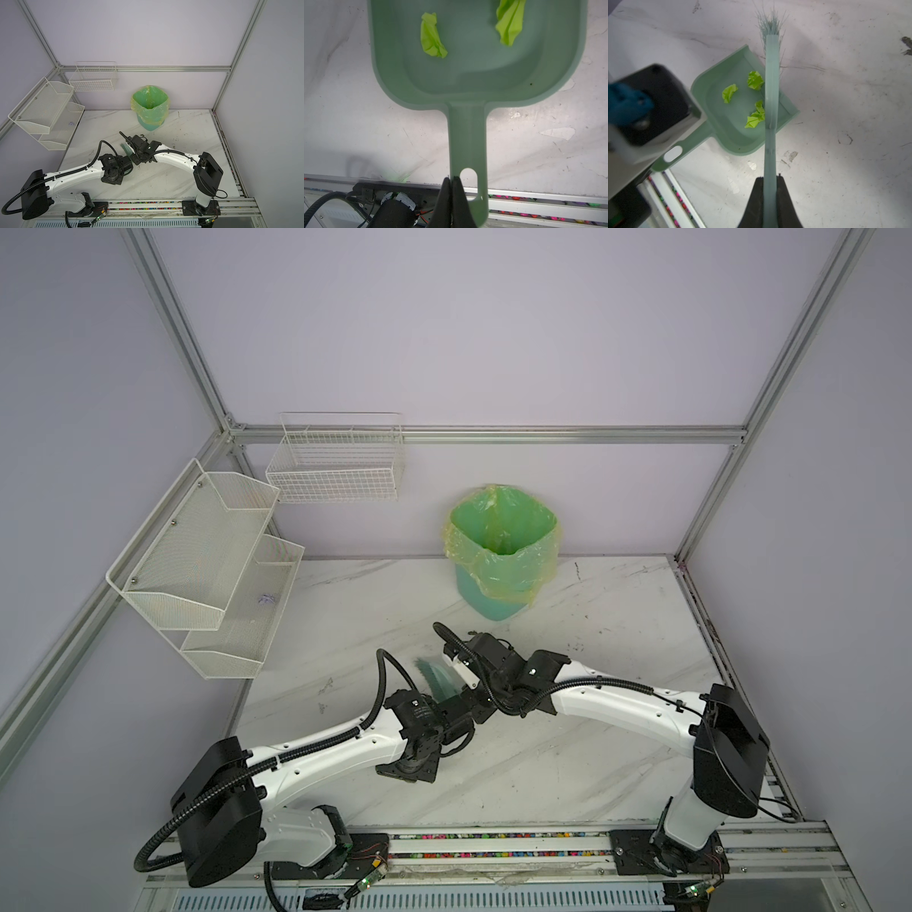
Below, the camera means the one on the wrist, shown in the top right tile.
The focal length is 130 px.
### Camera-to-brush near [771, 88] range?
8.9 cm

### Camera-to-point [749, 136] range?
22.5 cm

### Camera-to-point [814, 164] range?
20.1 cm

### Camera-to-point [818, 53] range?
21.3 cm

